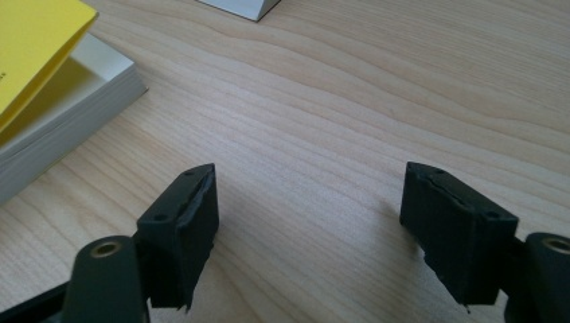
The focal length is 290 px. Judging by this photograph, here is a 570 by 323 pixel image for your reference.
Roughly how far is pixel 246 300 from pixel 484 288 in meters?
0.064

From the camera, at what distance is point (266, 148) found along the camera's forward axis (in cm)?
12.0

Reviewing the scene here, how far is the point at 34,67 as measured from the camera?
0.321 ft

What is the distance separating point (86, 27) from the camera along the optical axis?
0.341 ft

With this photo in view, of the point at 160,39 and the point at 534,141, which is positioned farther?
the point at 160,39

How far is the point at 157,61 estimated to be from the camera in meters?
0.148

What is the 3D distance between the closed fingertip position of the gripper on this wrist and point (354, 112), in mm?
40

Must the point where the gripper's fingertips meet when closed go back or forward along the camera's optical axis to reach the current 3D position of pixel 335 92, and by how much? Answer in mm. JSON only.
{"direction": "forward", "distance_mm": 23}

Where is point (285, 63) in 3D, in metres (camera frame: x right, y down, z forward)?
(0.001, -0.049, 0.146)

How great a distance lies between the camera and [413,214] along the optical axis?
83mm

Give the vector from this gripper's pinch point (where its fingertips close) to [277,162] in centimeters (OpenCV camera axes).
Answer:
(-1.2, -0.6, 0.5)

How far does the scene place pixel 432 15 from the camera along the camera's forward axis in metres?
0.165

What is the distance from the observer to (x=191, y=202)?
0.233 ft

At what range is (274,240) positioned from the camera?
10.1 centimetres

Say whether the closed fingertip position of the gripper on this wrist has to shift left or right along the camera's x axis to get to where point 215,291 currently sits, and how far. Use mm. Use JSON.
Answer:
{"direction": "left", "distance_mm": 31}

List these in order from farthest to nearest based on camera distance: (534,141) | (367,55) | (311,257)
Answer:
1. (367,55)
2. (534,141)
3. (311,257)

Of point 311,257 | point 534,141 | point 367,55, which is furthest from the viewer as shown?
point 367,55

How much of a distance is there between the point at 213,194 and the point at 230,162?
3.4 cm

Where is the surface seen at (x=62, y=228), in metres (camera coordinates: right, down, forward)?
(-0.080, 0.024, 0.104)

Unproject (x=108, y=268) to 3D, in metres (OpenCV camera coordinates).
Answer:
(-0.032, 0.020, 0.053)

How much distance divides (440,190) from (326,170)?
0.160 ft

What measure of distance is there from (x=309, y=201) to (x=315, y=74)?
0.066 metres

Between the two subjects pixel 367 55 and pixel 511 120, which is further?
pixel 367 55

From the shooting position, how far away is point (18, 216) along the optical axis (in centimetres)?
10.6

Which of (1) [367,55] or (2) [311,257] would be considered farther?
(1) [367,55]

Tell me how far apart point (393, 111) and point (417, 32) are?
2.35 inches

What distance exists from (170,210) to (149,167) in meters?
0.060
